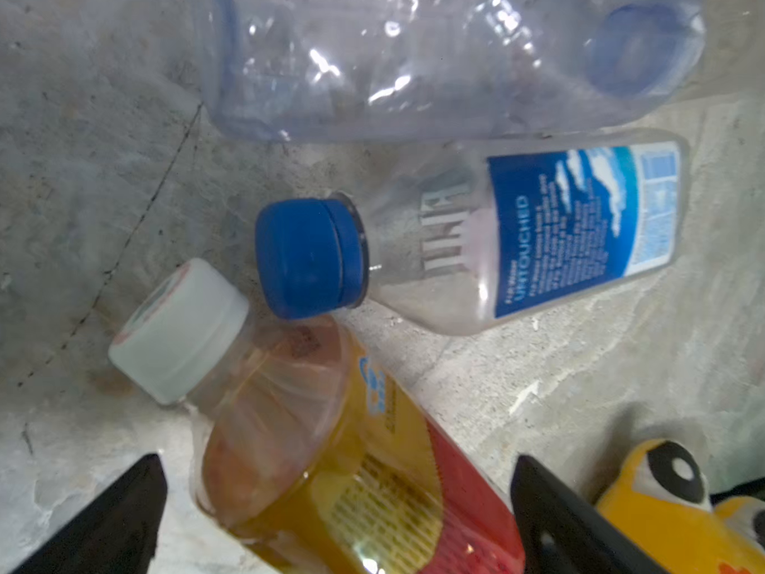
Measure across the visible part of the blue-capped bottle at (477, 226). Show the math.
Actual size: about 4.7 cm
Opposite edges: (453, 149), (507, 321)
Size in pixels = sqrt((507 - 453)^2 + (321 - 149)^2) = 180 px
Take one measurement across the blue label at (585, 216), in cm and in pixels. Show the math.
Actual size: about 4.0 cm
Opposite edges: (581, 150), (591, 287)
Size in pixels = sqrt((591 - 581)^2 + (287 - 150)^2) = 137 px
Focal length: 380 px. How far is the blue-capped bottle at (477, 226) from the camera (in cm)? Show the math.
Depth = focal length * actual size / size in pixels = 380 * 4.7 / 180 = 9.9 cm
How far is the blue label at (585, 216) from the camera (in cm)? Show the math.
Depth = focal length * actual size / size in pixels = 380 * 4.0 / 137 = 11.1 cm
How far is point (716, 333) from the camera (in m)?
0.264
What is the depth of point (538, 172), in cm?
10.1
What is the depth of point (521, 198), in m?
0.097
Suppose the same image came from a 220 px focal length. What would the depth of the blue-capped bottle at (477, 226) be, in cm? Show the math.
Depth = focal length * actual size / size in pixels = 220 * 4.7 / 180 = 5.7 cm
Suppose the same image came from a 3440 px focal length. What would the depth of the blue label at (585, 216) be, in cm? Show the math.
Depth = focal length * actual size / size in pixels = 3440 * 4.0 / 137 = 100.4 cm
